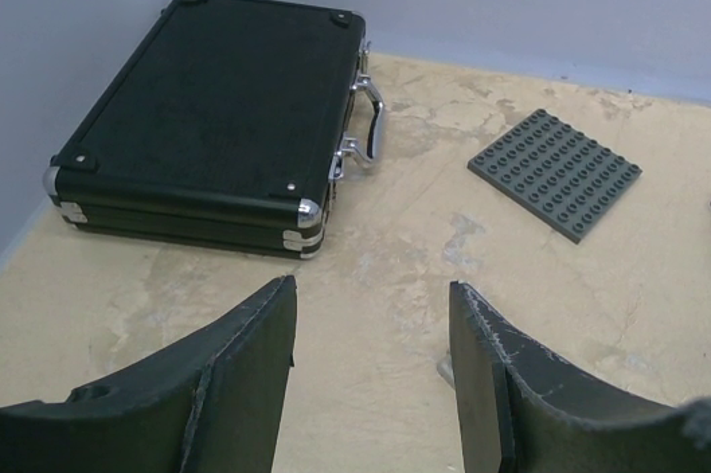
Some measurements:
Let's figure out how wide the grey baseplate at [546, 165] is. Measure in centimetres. Roughly 12.4 cm.
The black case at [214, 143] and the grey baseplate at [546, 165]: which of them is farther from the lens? I think the grey baseplate.
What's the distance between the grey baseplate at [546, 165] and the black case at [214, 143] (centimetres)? About 30.6 cm, straight-line.
